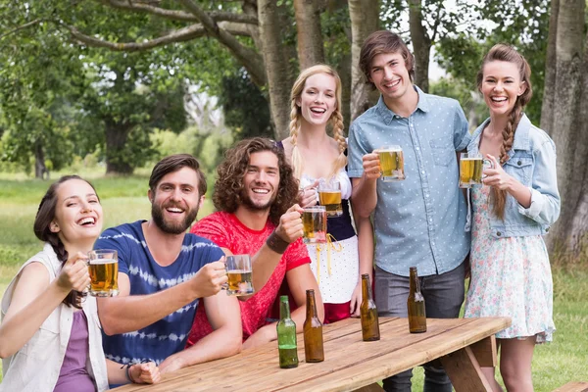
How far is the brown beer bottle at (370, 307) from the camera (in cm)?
426.6
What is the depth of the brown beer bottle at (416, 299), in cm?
442.2
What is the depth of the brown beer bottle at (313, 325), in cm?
386.9
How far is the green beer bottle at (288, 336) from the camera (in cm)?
378.5
